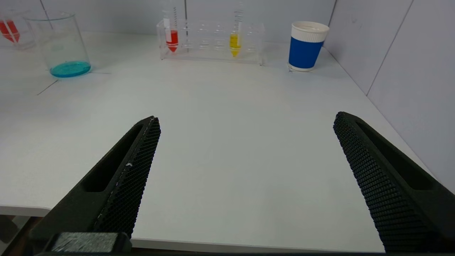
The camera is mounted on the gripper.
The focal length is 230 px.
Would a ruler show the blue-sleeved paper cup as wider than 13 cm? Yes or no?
no

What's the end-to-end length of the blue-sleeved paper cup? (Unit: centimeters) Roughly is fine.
11

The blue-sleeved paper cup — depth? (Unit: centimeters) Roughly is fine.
46

